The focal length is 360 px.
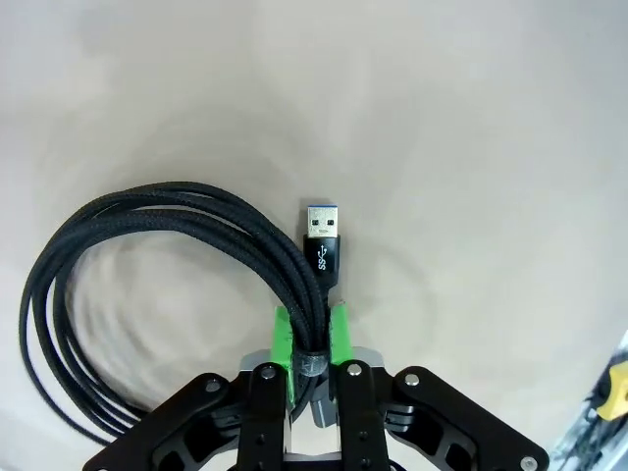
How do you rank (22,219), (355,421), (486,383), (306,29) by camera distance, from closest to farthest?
1. (355,421)
2. (306,29)
3. (22,219)
4. (486,383)

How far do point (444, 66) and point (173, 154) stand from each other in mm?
116

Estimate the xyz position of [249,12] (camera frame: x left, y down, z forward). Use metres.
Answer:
(0.025, -0.089, 0.117)

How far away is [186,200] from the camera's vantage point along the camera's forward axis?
0.125 meters

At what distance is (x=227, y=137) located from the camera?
0.439ft

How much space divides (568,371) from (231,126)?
24.9cm

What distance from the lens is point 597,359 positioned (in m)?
0.184

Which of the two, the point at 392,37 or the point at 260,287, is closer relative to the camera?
the point at 392,37

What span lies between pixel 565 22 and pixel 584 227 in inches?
4.19

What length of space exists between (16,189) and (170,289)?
0.101 m

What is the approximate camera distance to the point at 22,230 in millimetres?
143

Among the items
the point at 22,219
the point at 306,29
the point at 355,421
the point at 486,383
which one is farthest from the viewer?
the point at 486,383

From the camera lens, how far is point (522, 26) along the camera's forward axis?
0.118m

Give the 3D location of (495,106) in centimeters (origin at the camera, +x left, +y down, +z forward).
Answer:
(-7.7, -5.8, 13.1)

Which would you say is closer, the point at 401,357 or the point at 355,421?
the point at 355,421

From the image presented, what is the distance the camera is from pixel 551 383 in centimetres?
18.7

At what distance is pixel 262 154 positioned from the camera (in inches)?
5.37

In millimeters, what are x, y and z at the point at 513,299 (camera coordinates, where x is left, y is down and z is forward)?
(-104, 30, 162)

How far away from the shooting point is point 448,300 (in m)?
0.161

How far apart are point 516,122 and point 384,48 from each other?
0.067m

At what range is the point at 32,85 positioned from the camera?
0.119 meters

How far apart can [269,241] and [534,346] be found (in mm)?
165
